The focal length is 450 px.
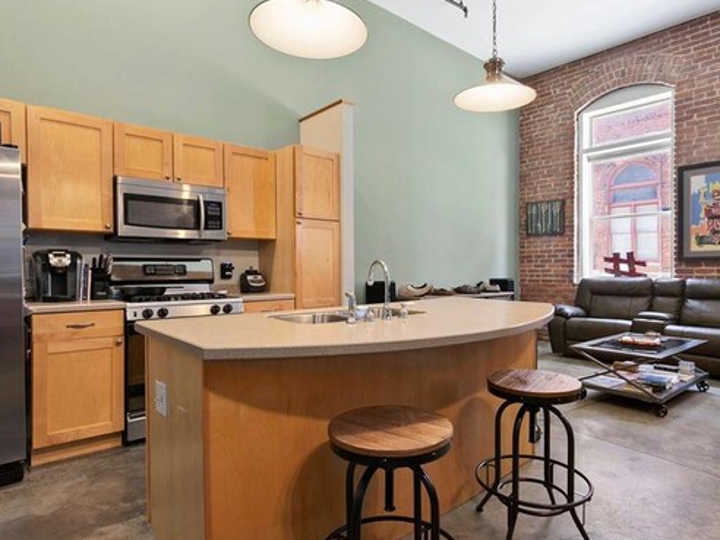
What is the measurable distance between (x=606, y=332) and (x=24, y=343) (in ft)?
17.1

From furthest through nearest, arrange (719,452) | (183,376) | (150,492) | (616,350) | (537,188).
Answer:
(537,188)
(616,350)
(719,452)
(150,492)
(183,376)

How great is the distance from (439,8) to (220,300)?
4067mm

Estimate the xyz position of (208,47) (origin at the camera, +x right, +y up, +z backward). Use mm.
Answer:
(-1297, 1920, -3985)

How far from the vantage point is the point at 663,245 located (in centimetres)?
546

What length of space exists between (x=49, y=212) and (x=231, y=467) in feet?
8.06

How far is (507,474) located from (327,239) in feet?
7.98

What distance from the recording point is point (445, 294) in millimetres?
5174

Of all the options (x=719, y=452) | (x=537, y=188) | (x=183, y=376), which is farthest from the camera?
(x=537, y=188)

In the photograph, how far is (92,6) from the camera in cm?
345

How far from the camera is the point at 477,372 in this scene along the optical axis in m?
2.16

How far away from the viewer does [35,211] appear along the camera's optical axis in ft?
9.79

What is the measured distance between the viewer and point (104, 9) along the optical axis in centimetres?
350

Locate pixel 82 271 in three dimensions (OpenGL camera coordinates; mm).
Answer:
(-1910, -12, -3227)

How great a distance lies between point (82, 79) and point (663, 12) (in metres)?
5.93

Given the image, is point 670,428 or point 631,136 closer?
point 670,428

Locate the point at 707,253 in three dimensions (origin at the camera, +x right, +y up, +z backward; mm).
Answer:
(4014, 185, -4959)

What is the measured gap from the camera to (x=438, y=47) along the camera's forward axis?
575 cm

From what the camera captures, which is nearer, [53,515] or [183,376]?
[183,376]

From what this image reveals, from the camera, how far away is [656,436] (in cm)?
289

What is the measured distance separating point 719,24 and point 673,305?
10.6 feet

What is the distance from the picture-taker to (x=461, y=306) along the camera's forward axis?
102 inches

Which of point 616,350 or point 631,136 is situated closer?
point 616,350
